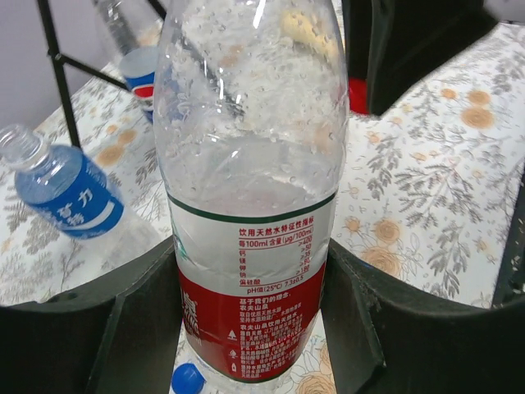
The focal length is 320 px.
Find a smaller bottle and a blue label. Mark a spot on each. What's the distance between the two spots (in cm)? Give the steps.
Smaller bottle: pixel (59, 180), depth: about 25.4 cm
Blue label: pixel (86, 211), depth: about 27.5 cm
Difference in the image plane: about 2.7 cm
Depth difference = 27.5 - 25.4 = 2.1 cm
Total distance = sqrt(difference in the image plane^2 + depth difference^2) = sqrt(2.7^2 + 2.1^2) = 3.4 cm
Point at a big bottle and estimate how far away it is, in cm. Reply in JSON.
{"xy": [250, 114], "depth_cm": 7.4}
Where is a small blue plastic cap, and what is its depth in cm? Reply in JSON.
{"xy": [189, 381], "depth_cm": 30.9}
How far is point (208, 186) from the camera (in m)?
0.078
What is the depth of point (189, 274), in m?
0.097
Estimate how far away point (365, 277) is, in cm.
9.2
